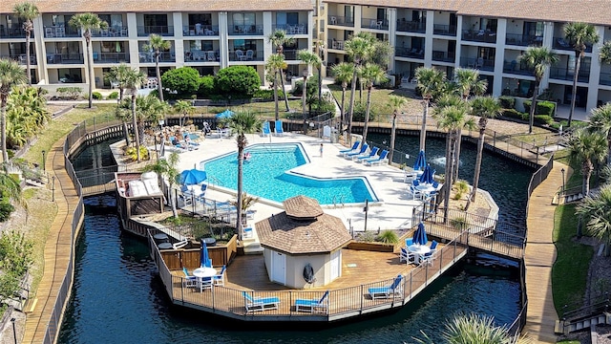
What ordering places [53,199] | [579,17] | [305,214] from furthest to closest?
[579,17] > [53,199] > [305,214]

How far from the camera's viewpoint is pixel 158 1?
79125mm

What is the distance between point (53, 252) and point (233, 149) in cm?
2100

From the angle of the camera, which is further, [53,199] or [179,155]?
[179,155]

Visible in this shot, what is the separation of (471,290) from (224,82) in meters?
39.7

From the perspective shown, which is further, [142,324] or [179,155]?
[179,155]

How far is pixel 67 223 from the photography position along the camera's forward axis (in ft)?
147

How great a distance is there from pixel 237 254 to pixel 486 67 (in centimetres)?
4326

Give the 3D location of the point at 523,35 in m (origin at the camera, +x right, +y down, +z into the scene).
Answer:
(20.24, -12.62, 73.00)

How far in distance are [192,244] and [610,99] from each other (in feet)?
145

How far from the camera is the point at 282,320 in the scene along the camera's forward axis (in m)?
35.1

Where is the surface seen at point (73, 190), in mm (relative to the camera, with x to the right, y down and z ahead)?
(-14746, 1186, 50125)

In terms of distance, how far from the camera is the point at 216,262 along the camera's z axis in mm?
39750

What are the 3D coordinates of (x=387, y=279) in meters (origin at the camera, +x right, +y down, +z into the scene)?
(3.94, 5.19, 38.03)

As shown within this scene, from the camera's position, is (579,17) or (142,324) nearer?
(142,324)

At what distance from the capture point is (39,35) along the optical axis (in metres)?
77.2

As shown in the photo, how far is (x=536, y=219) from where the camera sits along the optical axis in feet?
150

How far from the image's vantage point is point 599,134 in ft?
146

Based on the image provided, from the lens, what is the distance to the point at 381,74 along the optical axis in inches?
2271

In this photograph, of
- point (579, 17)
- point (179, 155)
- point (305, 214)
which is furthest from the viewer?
point (579, 17)

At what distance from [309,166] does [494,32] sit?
99.2ft

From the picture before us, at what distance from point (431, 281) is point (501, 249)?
493cm

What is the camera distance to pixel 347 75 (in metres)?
61.6
